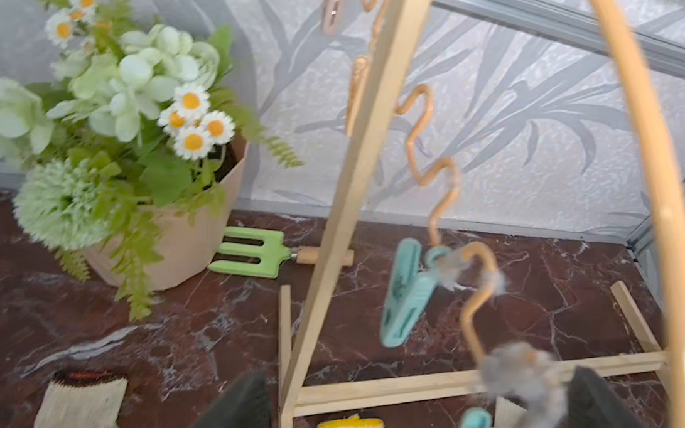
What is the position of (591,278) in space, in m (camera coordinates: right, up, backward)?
(0.465, -0.113, -0.743)

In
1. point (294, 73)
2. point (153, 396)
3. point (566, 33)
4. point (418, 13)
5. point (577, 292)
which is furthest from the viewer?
point (577, 292)

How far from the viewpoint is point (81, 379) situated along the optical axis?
1.650ft

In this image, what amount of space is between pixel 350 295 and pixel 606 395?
55.1 centimetres

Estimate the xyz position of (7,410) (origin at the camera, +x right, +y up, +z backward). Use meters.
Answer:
(-0.305, -0.166, -0.485)

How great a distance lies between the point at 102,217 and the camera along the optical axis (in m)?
0.338

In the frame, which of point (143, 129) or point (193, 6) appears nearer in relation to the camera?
point (143, 129)

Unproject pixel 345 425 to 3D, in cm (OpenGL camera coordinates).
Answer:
(1.0, -21.9, -51.6)

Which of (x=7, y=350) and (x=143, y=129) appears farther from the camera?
(x=7, y=350)

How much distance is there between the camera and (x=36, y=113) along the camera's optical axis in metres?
0.332

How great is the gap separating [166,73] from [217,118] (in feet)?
0.216

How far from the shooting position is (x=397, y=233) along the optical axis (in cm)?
70.6

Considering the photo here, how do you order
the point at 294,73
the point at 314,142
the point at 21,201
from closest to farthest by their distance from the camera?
the point at 21,201
the point at 294,73
the point at 314,142

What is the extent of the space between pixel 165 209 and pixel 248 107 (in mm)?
223

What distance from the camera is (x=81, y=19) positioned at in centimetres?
34.1

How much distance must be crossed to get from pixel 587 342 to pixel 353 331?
15.27 inches

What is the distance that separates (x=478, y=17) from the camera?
489 millimetres

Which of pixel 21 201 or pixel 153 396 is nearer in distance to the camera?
pixel 21 201

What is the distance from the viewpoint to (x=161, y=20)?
0.486 m

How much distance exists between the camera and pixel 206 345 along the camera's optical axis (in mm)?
552

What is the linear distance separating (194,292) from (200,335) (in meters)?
0.053

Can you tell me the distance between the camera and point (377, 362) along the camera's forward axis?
57.7cm

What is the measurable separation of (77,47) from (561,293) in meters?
0.728
